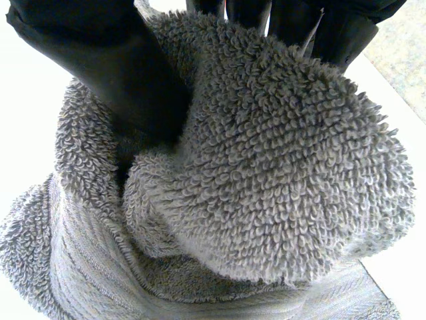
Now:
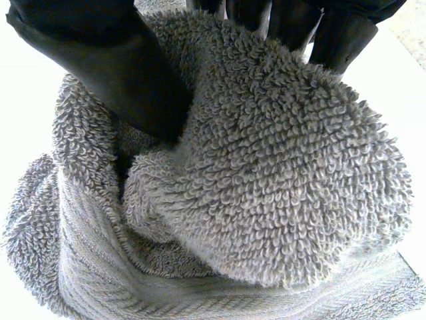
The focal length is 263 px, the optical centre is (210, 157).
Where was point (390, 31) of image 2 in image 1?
[365, 57]
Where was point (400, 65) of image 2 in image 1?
[375, 88]
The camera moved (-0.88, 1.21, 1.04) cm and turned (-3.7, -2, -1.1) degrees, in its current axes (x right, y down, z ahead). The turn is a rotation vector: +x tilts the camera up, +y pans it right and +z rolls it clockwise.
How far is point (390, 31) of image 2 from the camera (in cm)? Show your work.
In image 1: (365, 57)
Lens distortion: small
With the camera's turn undone = (365, 57) rotated by (3.7, 2, 1.1) degrees = (384, 38)
Parallax in y = 38 - 31 = 7 px, too small to triangulate
Depth by eye ~ 70.3 cm
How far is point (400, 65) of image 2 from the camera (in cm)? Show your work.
In image 1: (375, 88)
Lens distortion: small
With the camera's turn undone = (375, 88) rotated by (3.7, 2, 1.1) degrees = (393, 71)
Parallax in x = 393 - 400 = -7 px, too small to triangulate
Depth by eye ~ 58.8 cm
